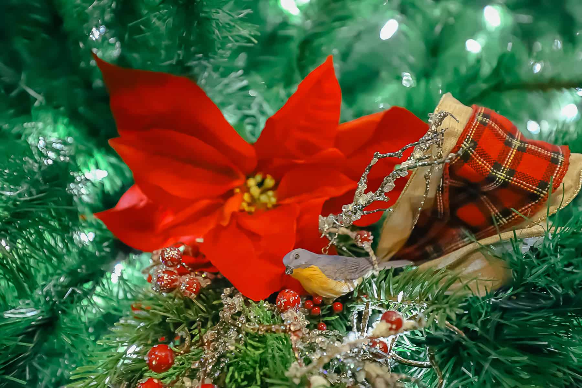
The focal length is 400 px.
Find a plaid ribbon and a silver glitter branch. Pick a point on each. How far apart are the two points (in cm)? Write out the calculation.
Plaid ribbon: pixel (487, 187), depth ≈ 30.1 cm
Silver glitter branch: pixel (387, 183), depth ≈ 28.1 cm
Difference in the image plane ≈ 7.9 cm
Depth difference = 30.1 - 28.1 = 2.0 cm
Distance = √(difference in the image plane² + depth difference²) = √(7.9² + 2.0²) = 8.1 cm
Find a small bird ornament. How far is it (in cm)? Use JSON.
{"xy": [331, 272], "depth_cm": 29.3}
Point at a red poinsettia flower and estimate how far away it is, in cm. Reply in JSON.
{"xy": [241, 172], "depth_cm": 35.5}
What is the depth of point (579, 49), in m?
0.469
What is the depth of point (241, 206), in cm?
34.3
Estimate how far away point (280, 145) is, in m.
0.346
